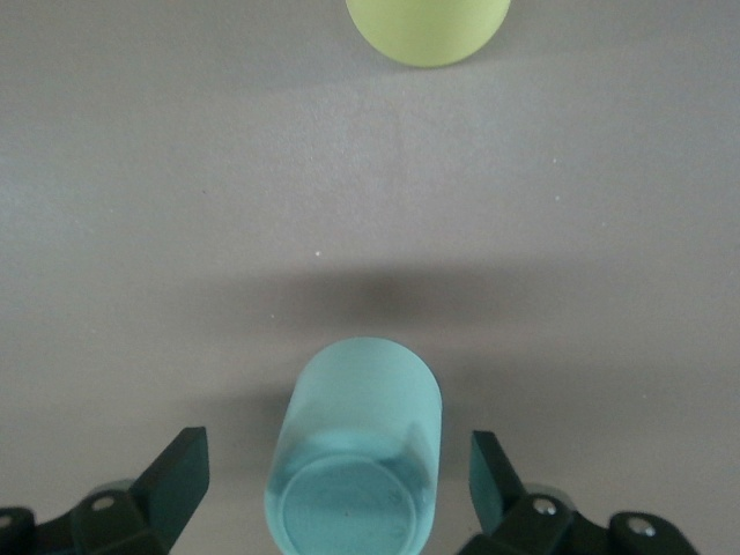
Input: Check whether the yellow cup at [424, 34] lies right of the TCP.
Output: Yes
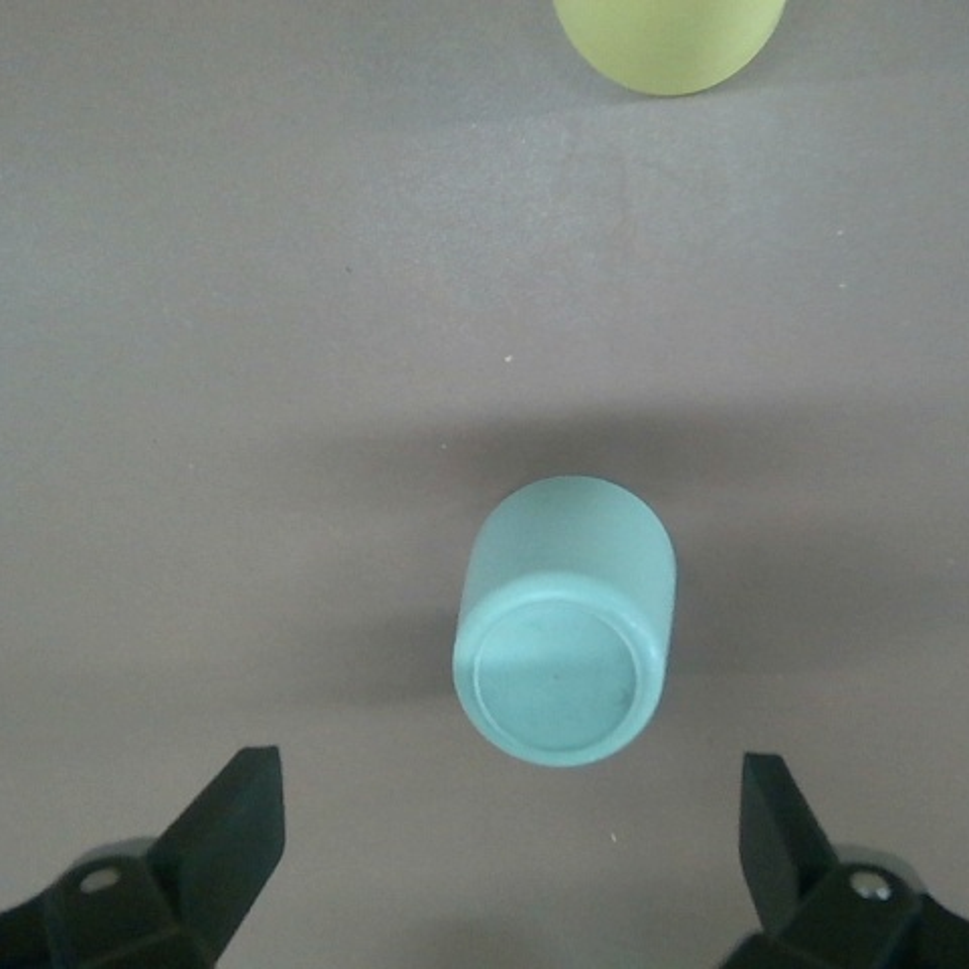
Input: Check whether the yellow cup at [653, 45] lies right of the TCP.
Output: Yes
